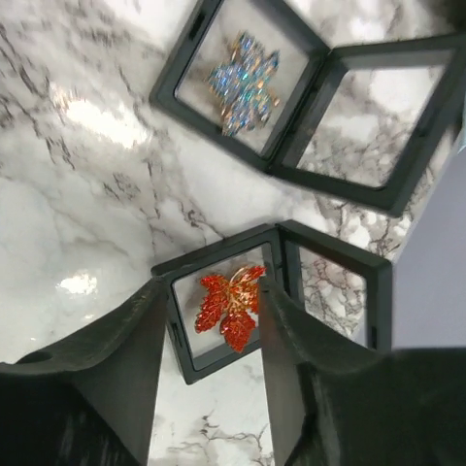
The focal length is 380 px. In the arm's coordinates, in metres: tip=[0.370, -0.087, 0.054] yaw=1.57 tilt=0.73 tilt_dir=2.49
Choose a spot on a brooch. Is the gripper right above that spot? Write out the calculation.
Brooch: at (238, 82)
Spot straight below the gripper: (172, 252)
Offset right in the image ≈ 0.027 m
Offset up in the image ≈ 0.076 m
Image right, in the arm's axes = (cos(yaw), sin(yaw)) = (cos(1.57), sin(1.57)) = (0.001, 1.000)
Image up, in the arm's axes = (-sin(yaw), cos(yaw)) = (-1.000, 0.001)
Move = offset right × image right + offset up × image up = 0.027 × (0.001, 1.000) + 0.076 × (-1.000, 0.001) = (-0.076, 0.027) m
New position = tip + move = (0.370, -0.087) + (-0.076, 0.027) = (0.294, -0.060) m
Distance to move = √((-0.076)² + 0.027²) = 0.081 m
Lined up (within 0.02 m)? 0.081 ≥ 0.02, so no
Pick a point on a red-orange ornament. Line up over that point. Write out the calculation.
Red-orange ornament: at (234, 296)
Spot straight below the gripper: (172, 252)
Offset right in the image ≈ 0.027 m
Offset up in the image ≈ -0.025 m
Image right, in the arm's axes = (cos(yaw), sin(yaw)) = (cos(1.57), sin(1.57)) = (0.001, 1.000)
Image up, in the arm's axes = (-sin(yaw), cos(yaw)) = (-1.000, 0.001)
Move = offset right × image right + offset up × image up = 0.027 × (0.001, 1.000) + (-0.025) × (-1.000, 0.001) = (0.025, 0.027) m
New position = tip + move = (0.370, -0.087) + (0.025, 0.027) = (0.395, -0.060) m
Distance to move = √(0.025² + 0.027²) = 0.037 m
Lined up to begin with (within 0.02 m)? 0.037 ≥ 0.02, so no
